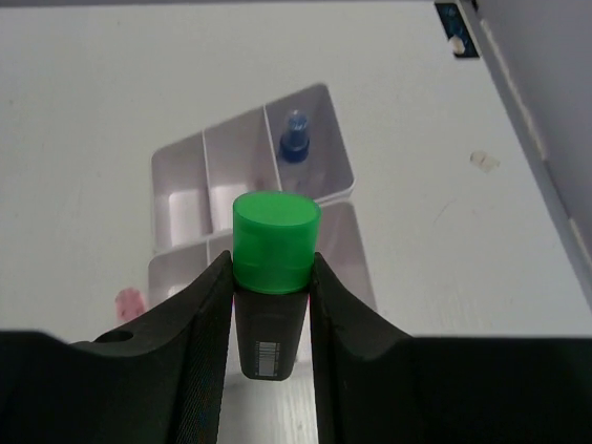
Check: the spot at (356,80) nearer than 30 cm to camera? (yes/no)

no

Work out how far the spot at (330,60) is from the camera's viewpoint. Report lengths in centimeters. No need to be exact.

50 cm

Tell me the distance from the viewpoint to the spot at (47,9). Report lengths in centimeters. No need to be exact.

51 cm

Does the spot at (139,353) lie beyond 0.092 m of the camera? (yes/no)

no

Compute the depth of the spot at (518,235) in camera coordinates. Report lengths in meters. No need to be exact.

0.42 m

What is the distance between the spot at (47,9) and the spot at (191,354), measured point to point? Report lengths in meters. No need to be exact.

0.60 m

